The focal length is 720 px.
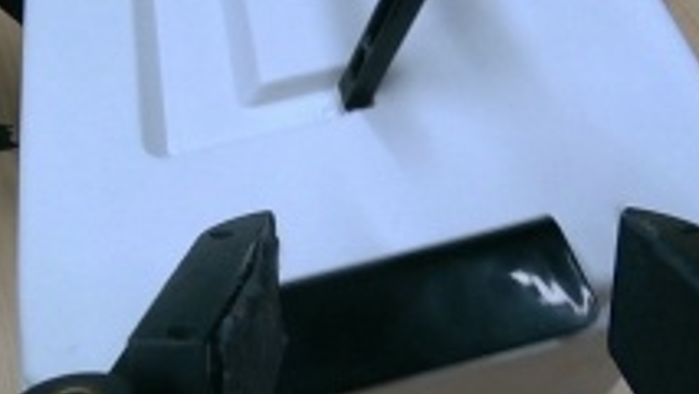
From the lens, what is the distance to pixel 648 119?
0.183 metres

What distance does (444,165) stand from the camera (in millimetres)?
186

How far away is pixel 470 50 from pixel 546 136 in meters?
0.035

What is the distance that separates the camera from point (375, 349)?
0.158 metres

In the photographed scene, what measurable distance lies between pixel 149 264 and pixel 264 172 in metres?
0.038

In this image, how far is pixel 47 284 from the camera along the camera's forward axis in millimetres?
186

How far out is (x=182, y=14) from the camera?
0.772 ft

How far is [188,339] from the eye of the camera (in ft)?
0.233

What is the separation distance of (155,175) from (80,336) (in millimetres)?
47

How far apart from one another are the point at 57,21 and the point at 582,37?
0.534ft

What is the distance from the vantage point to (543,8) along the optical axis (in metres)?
0.206

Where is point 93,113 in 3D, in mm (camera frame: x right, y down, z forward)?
(-74, -24, 212)

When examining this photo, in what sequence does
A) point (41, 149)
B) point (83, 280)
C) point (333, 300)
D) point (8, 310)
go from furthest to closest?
point (8, 310)
point (41, 149)
point (83, 280)
point (333, 300)

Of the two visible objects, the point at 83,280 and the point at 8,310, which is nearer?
the point at 83,280

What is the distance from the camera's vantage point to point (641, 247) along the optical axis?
8.9 centimetres

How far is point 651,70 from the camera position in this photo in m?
0.191

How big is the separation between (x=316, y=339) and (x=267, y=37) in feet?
0.336

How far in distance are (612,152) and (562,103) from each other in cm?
1.9

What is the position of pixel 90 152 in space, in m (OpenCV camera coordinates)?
(-0.073, -0.012, 0.205)

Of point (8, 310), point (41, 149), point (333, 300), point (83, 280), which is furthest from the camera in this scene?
point (8, 310)

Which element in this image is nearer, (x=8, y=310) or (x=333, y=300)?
(x=333, y=300)

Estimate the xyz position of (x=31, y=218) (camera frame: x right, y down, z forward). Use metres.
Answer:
(-0.085, 0.006, 0.196)
